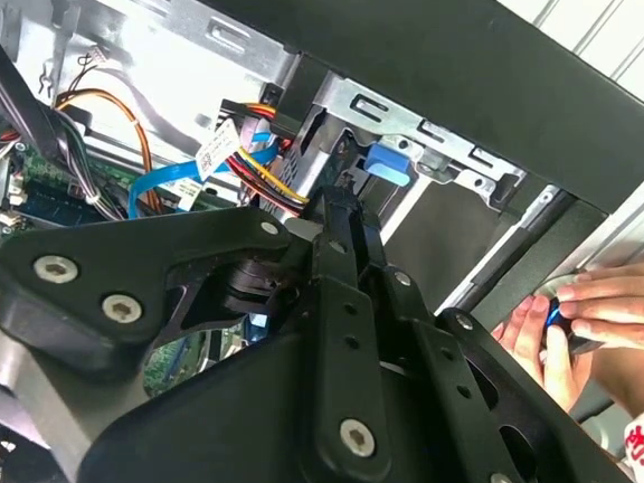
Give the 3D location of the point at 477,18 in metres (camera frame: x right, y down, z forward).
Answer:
(0.043, -0.062, 0.123)

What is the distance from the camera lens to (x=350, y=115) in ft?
0.459

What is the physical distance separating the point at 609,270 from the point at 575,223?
0.936 ft

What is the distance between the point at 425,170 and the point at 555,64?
0.179ft

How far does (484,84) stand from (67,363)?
12.9 cm

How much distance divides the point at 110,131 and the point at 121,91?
0.093 ft

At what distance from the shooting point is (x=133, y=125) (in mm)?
277

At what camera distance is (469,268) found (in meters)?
0.192

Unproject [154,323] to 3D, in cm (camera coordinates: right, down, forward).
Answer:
(-2.6, 1.3, 6.9)

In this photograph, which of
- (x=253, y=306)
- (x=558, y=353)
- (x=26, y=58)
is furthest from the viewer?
(x=558, y=353)

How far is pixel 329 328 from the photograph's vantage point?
0.082 metres

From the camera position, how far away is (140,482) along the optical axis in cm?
5.1

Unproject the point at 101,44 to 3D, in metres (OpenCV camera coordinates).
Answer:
(-0.136, -0.121, 0.268)

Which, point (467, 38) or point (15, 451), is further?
point (15, 451)

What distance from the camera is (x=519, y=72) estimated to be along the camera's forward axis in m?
0.133

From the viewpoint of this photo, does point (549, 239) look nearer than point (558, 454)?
No

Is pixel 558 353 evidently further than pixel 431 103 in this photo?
Yes

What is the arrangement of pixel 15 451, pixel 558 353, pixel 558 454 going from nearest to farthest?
pixel 558 454, pixel 15 451, pixel 558 353

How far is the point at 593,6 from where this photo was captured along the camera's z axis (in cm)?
29.3

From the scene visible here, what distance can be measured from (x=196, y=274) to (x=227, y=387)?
0.096 feet

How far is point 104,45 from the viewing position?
0.269 meters

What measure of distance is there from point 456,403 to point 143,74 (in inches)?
11.07

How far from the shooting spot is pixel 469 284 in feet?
0.625
